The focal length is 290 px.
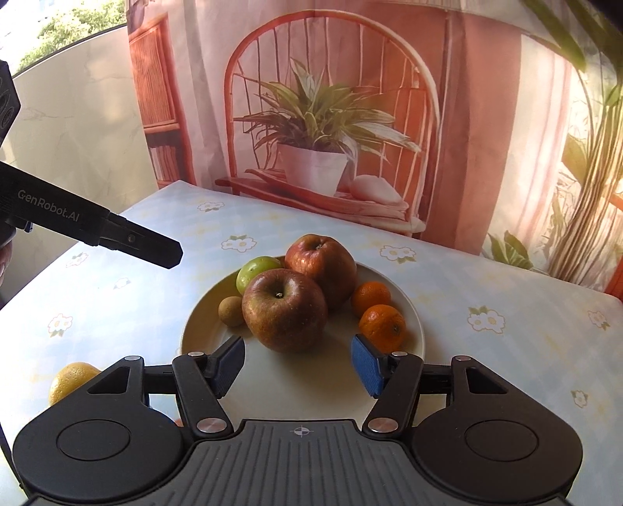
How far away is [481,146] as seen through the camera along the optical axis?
0.343 m

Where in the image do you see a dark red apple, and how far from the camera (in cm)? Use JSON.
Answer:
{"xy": [284, 310], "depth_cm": 20.1}

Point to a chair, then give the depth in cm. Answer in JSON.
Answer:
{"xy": [311, 201], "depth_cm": 54.9}

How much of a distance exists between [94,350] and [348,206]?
1.486ft

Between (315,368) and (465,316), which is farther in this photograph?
(465,316)

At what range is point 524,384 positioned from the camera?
189mm

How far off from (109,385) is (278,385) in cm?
16.2

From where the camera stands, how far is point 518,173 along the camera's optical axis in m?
0.334

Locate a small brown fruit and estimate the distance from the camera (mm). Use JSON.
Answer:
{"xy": [231, 310], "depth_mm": 252}

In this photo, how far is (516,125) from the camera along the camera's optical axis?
0.293m

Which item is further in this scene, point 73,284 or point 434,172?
point 434,172

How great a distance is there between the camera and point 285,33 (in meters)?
0.359

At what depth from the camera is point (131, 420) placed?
53 mm

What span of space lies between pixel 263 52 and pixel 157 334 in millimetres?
473

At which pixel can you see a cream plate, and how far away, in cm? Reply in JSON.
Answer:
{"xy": [312, 383], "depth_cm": 21.4}

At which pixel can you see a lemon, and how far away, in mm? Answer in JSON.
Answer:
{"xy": [71, 380], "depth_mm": 157}

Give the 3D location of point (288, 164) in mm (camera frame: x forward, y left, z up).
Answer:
(531, 19, 207)

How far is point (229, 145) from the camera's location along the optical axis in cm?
57.6

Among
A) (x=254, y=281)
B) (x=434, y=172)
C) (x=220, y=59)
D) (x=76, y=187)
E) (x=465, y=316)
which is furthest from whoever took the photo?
(x=76, y=187)

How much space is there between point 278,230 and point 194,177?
1.309 ft

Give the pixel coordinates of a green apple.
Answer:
(256, 269)

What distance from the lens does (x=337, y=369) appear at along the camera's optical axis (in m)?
0.223

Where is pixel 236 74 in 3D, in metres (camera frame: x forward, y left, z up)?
(0.451, 0.118, 0.376)
